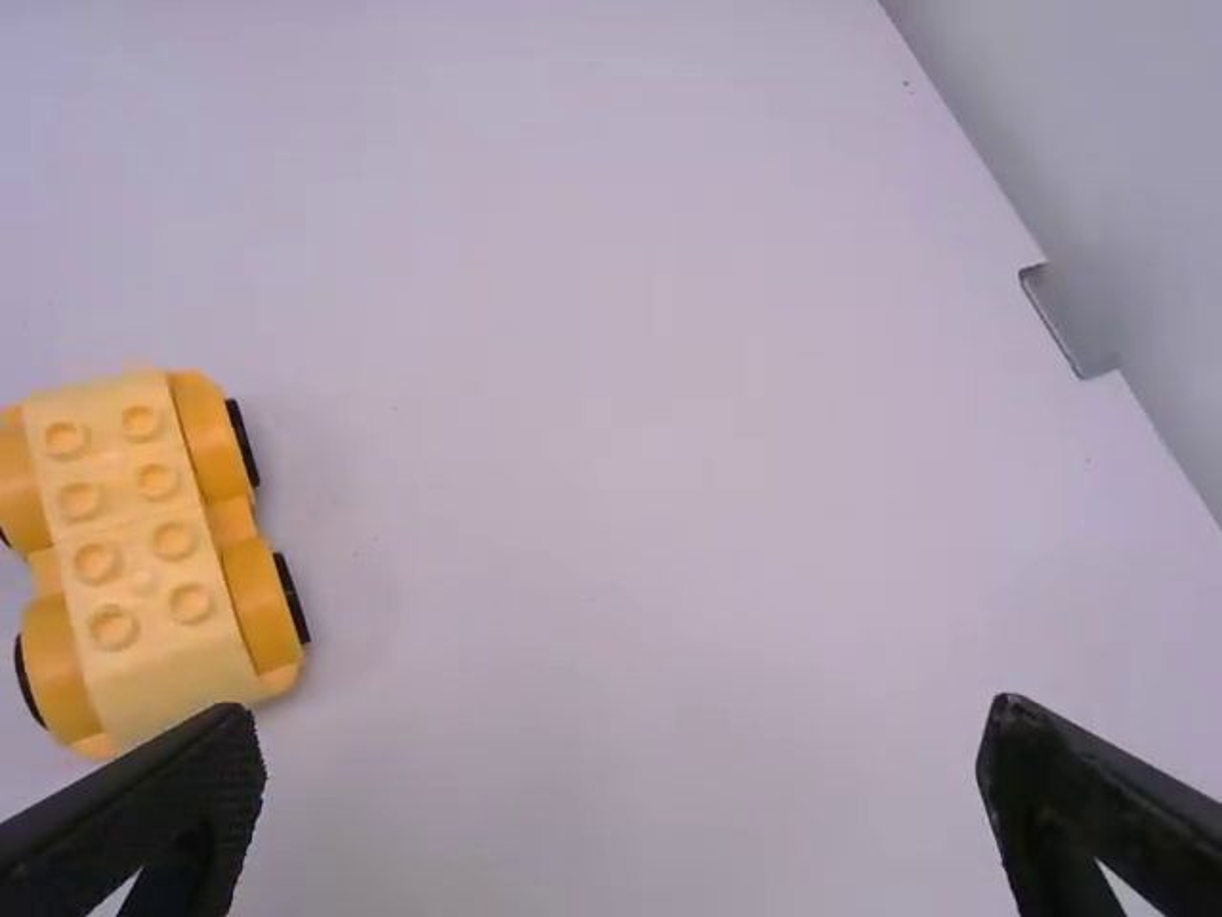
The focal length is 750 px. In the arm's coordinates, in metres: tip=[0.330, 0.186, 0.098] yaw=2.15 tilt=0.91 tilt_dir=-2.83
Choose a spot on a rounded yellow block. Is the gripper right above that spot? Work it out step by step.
Rounded yellow block: pixel (197, 396)
Going straight down, the gripper lands at: (468, 773)
Gap right in the image ≈ -0.083 m
Gap up in the image ≈ 0.092 m
Image right, in the arm's axes = (cos(yaw), sin(yaw)) = (cos(2.15), sin(2.15)) = (-0.547, 0.837)
Image up, in the arm's axes = (-sin(yaw), cos(yaw)) = (-0.837, -0.547)
Move = gap right × image right + gap up × image up = -0.083 × (-0.547, 0.837) + 0.092 × (-0.837, -0.547) = (-0.032, -0.120) m
Target = tip + move = (0.330, 0.186) + (-0.032, -0.120) = (0.298, 0.066) m
Distance to move = √((-0.032)² + (-0.120)²) = 0.124 m
Lined up (within 0.02 m)? 0.124 ≥ 0.02, so no
